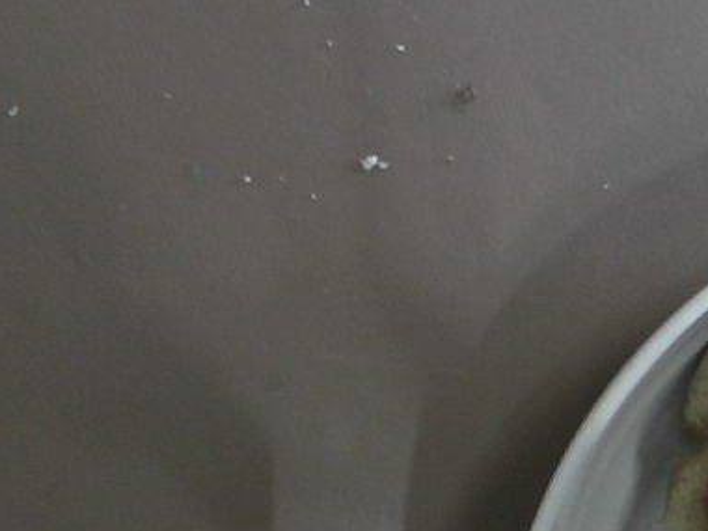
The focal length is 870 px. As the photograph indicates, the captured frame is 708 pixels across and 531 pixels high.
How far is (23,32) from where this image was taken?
0.17m

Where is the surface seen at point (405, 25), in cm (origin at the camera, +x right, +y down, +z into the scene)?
(1.0, -4.9, 17.4)

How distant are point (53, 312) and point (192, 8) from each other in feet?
0.21

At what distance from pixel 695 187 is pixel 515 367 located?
5.6cm

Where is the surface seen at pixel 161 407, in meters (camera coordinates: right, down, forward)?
(-0.038, 0.028, 0.178)

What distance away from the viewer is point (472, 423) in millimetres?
185

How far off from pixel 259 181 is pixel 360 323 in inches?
1.39

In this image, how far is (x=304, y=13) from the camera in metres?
0.17

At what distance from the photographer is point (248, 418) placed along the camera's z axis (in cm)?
18.0

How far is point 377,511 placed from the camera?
0.606ft

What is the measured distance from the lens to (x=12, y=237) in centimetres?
17.1

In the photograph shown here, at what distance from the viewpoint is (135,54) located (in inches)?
6.67

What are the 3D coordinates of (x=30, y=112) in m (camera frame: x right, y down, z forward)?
(-0.061, -0.029, 0.169)

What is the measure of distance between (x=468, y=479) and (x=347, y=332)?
41mm

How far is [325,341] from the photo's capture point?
0.18 m

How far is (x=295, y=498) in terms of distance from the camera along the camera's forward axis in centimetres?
18.3
